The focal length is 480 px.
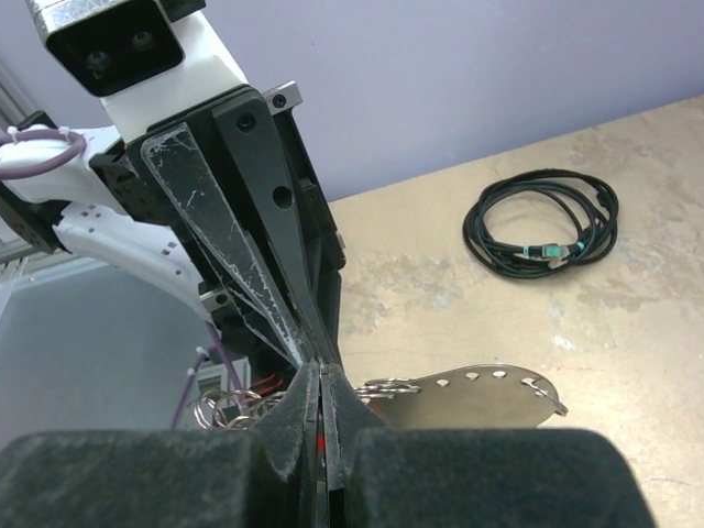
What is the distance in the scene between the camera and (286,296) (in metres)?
0.193

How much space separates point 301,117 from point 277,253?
51.2cm

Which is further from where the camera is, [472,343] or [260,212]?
[472,343]

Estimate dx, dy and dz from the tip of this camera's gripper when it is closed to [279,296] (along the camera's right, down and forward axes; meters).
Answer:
(-0.019, -0.015, 0.041)

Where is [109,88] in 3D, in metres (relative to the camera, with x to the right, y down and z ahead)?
(-0.097, -0.070, 0.185)

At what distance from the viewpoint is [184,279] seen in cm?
45.1

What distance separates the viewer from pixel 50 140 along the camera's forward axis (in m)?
0.395

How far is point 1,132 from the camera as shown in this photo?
2.065ft

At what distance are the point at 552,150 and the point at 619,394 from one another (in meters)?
0.375

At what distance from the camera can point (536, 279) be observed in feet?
1.807

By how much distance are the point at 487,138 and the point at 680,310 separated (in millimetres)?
357

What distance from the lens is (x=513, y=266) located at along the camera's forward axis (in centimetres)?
55.3

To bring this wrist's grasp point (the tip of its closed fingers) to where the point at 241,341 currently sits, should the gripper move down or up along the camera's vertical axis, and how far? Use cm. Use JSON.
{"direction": "down", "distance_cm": 4.8}

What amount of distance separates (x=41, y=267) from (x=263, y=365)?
52.5cm

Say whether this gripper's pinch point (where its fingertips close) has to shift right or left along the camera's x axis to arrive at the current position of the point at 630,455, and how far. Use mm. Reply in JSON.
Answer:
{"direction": "right", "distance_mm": 245}

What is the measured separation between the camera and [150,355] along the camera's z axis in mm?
600

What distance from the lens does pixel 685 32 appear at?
2.176 ft

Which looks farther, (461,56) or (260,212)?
(461,56)

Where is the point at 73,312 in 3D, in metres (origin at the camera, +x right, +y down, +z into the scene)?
(-0.419, 0.073, 0.691)

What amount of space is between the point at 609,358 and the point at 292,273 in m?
0.403

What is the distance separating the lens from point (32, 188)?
42.3cm

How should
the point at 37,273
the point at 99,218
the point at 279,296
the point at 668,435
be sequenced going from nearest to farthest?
the point at 279,296, the point at 668,435, the point at 99,218, the point at 37,273

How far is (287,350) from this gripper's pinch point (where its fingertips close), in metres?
0.042

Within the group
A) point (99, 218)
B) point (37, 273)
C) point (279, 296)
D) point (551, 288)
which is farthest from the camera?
point (37, 273)

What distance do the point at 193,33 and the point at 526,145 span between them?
647mm

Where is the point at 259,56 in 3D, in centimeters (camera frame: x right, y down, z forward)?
(-11.7, -26.0, 59.4)
